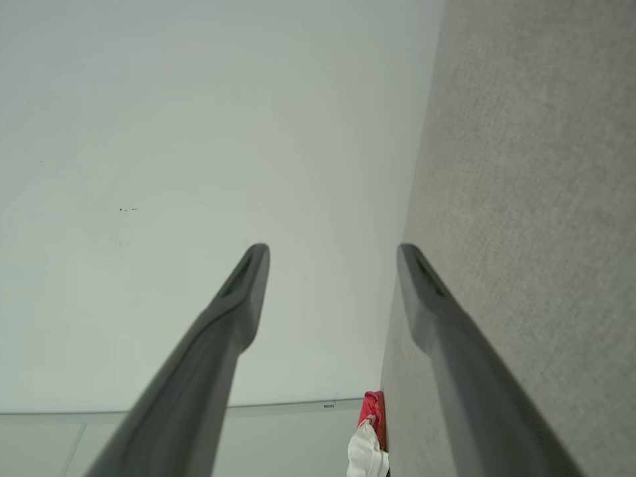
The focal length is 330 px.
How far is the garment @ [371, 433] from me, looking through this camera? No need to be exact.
57 centimeters.
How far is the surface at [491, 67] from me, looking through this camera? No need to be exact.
21 centimeters.
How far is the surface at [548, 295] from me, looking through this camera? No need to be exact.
16 centimeters.
